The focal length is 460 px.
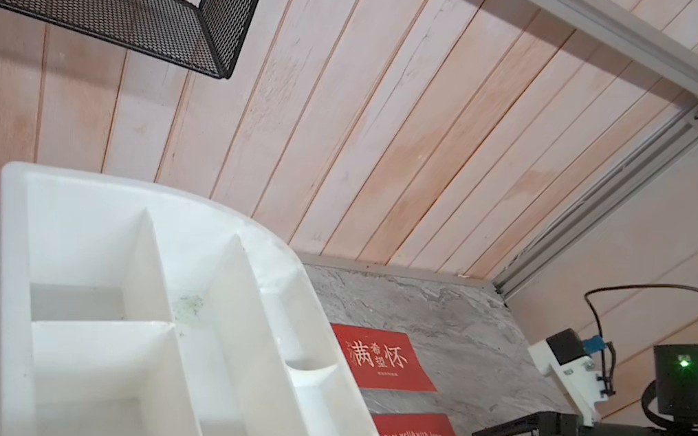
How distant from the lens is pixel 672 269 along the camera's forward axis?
2.628 ft

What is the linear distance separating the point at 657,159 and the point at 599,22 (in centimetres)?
30.5

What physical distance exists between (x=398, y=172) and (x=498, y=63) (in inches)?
6.14

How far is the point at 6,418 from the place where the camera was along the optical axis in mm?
100

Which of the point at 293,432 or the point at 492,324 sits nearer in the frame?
the point at 293,432

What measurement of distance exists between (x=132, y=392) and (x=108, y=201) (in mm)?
79

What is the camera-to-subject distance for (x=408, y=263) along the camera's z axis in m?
0.831

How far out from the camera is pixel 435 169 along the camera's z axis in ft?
2.343

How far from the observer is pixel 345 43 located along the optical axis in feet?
1.763

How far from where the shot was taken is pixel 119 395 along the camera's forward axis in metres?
0.173

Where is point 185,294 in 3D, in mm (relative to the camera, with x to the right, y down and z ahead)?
(-87, 38, 234)

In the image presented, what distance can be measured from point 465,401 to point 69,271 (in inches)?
22.20

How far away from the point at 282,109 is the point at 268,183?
0.094m

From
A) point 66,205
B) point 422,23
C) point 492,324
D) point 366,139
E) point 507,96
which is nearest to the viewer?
point 66,205

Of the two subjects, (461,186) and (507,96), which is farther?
(461,186)

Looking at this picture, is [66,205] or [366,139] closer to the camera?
[66,205]

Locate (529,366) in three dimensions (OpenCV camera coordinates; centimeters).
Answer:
(26.7, 22.0, 78.9)

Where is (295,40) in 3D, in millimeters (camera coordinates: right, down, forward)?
(-61, -166, 510)

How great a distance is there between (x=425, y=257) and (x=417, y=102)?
28.8 centimetres

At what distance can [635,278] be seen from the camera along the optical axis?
32.63 inches

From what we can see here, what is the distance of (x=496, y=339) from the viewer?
0.792m

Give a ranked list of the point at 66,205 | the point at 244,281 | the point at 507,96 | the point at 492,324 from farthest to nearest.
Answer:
1. the point at 492,324
2. the point at 507,96
3. the point at 244,281
4. the point at 66,205

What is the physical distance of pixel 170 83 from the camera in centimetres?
47.1
